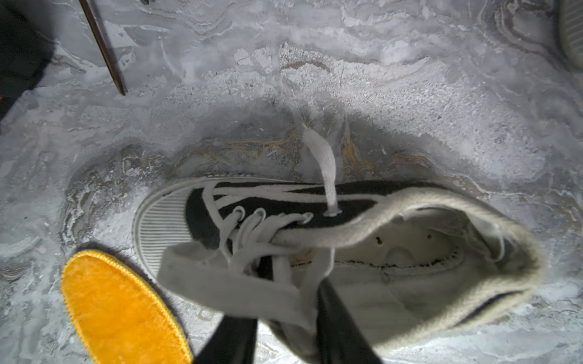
Query: Please estimate how far point (295, 125) lies from the shoe at (277, 206).
[A] 15 cm
[B] 8 cm
Result: [B]
Query: Say how much deeper the worktop at (378, 79) sits than the shoe at (277, 206).
[A] 11 cm
[B] 2 cm
[C] 24 cm
[D] 5 cm
Result: [D]
Query: How far does the camera sit from point (259, 290)?
[A] 4 cm
[B] 7 cm
Result: [B]
Query: depth of point (498, 251)
[A] 2 cm
[B] 5 cm
[C] 10 cm
Result: [C]
Query: Looking at this photo, what's the depth of point (352, 14)?
[A] 16 cm
[B] 90 cm
[C] 28 cm
[D] 50 cm
Result: [A]
Query: What distance is point (137, 141) from the camera at?
[A] 10 cm
[B] 6 cm
[C] 17 cm
Result: [C]
